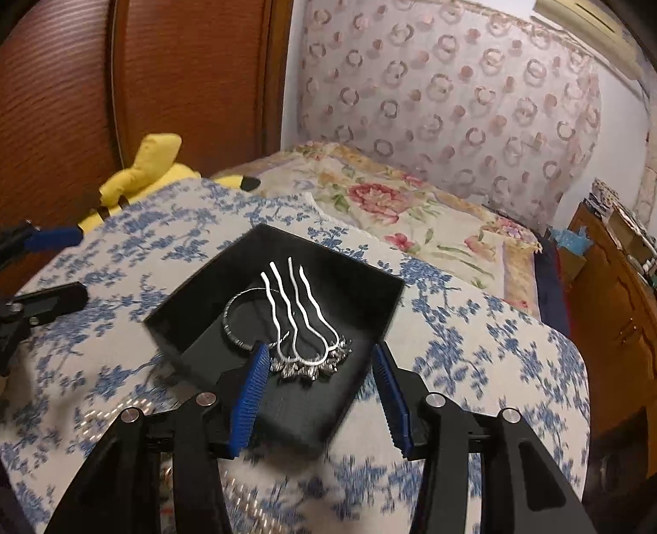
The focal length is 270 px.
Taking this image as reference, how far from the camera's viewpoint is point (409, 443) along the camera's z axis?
58mm

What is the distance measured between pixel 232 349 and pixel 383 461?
0.14 m

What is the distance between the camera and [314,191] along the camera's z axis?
0.98 m

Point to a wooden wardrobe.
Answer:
(107, 100)

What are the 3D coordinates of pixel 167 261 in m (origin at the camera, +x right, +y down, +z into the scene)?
(-0.174, -0.009, 0.250)

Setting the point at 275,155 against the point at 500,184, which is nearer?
the point at 275,155

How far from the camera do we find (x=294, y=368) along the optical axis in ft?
0.57

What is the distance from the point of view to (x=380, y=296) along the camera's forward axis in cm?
19.5

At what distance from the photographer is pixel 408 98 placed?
1.56 metres

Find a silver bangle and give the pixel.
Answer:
(232, 324)

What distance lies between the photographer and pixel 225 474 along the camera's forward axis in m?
0.12

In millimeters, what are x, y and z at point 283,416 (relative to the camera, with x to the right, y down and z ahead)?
(-30, 98, 154)

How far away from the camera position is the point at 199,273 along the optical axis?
0.17 m

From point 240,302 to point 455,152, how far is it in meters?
1.95

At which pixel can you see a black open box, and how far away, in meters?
[357, 290], 0.203 meters

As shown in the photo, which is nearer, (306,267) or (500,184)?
(306,267)

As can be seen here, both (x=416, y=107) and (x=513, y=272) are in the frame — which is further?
(x=416, y=107)

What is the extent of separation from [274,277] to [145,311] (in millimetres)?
127

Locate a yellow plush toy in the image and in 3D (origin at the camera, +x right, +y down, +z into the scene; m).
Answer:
(150,173), at (-0.422, -0.231, 0.503)

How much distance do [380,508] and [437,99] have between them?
6.701ft

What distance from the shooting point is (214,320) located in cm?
19.9
